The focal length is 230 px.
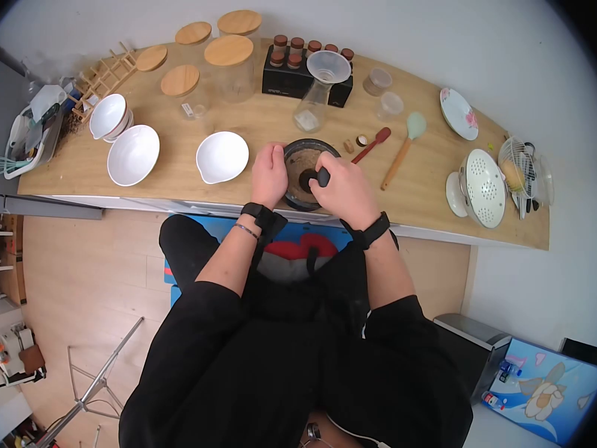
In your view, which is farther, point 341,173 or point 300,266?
point 300,266

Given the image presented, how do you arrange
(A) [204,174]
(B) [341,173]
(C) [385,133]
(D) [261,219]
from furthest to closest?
(C) [385,133]
(A) [204,174]
(D) [261,219]
(B) [341,173]

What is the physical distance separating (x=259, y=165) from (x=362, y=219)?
0.201 metres

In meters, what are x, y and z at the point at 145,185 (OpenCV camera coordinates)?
(-0.366, -0.099, 0.458)

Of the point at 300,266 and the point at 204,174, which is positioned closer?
the point at 204,174

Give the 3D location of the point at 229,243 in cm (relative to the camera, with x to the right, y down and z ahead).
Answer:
(-11.0, 3.1, 35.5)

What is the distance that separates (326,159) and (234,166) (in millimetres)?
204

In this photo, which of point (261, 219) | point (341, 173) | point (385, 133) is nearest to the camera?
point (341, 173)

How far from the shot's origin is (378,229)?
32.8cm

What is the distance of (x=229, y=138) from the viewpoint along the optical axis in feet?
1.469

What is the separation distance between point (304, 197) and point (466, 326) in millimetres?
1913

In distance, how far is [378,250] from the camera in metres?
0.330

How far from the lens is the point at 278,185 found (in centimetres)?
38.4

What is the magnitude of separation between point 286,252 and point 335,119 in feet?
1.268

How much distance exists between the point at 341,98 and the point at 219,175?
1.161ft

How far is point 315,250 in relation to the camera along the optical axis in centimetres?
64.3

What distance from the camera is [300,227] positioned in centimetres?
109.8

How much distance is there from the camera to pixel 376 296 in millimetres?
355

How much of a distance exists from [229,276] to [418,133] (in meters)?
0.626

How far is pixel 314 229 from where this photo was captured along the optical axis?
44.26 inches

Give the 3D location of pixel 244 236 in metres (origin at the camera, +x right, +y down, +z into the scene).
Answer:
(-0.087, 0.020, 0.361)

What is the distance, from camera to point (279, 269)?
1.899 ft

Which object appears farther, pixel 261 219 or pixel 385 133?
pixel 385 133
